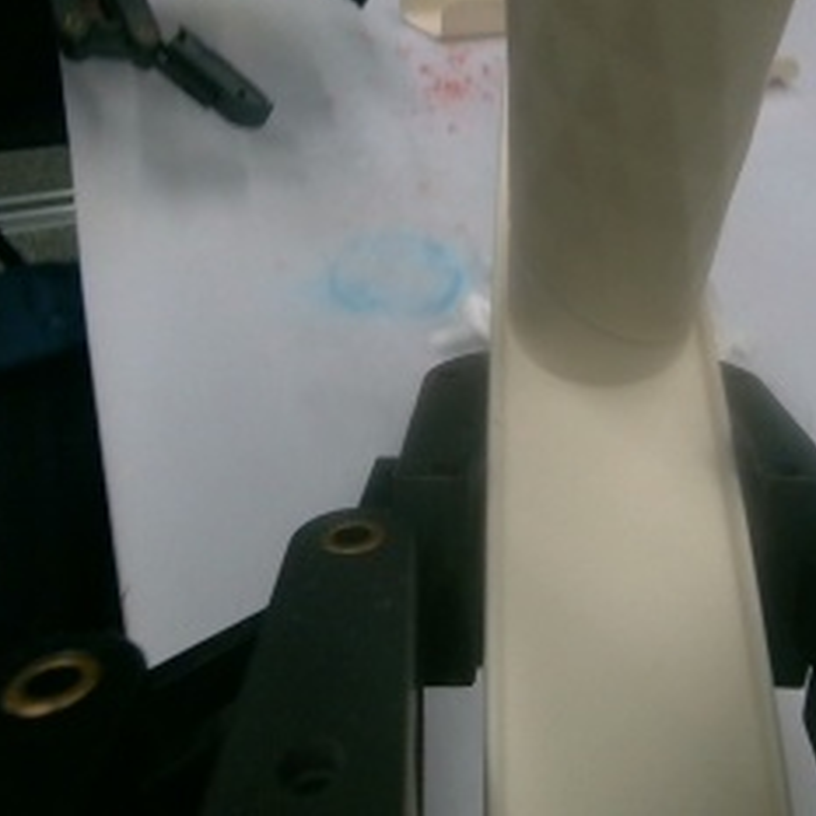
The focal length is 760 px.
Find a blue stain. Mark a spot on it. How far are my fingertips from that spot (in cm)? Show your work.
Where the fingertips would meet: pixel (584, 439), depth ≈ 11.2 cm
Blue stain: pixel (397, 274), depth ≈ 28.3 cm
Ahead = object depth - fingertip depth = 28.3 - 11.2 = 17.1 cm
Right of the fingertips ≈ -5.6 cm
Down from the fingertips ≈ -5.1 cm
Distance = sqrt(ahead^2 + right^2 + down^2) = sqrt(17.1^2 + (-5.6)^2 + (-5.1)^2) = 18.7 cm
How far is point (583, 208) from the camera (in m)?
0.081
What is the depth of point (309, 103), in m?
0.343
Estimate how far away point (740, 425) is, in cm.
8.9
